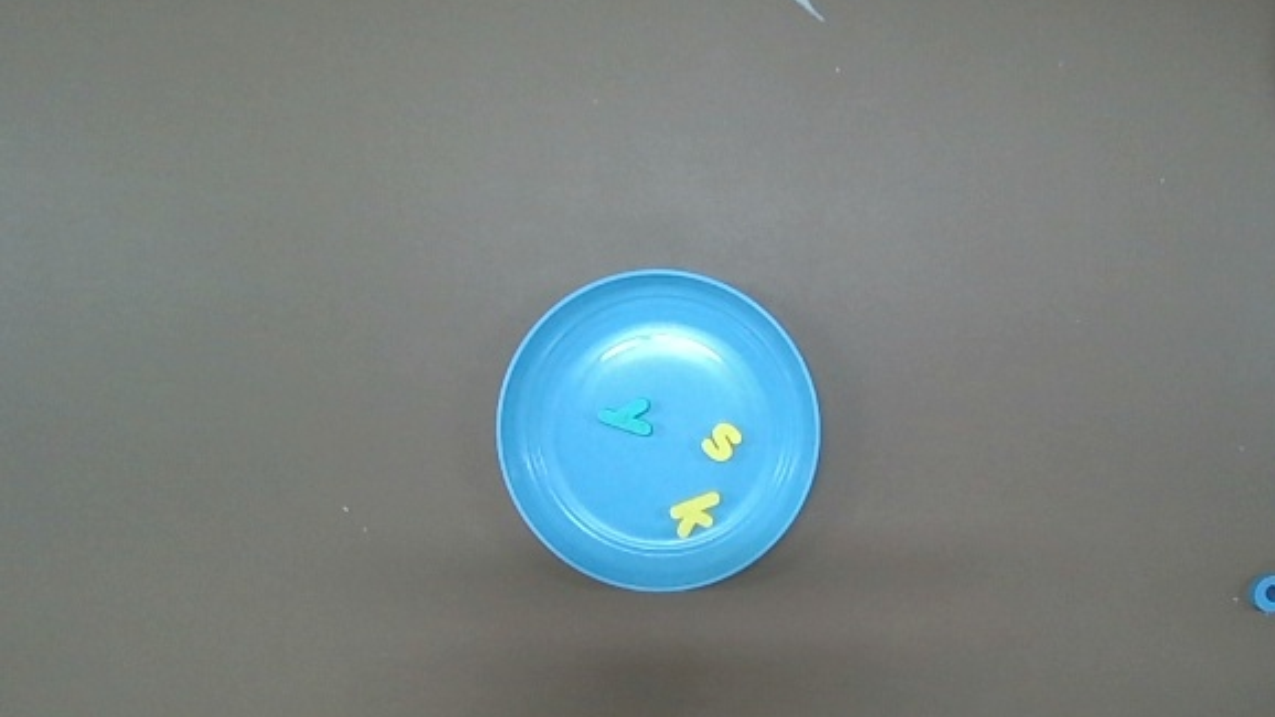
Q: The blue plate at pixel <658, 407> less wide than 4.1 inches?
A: Nope.
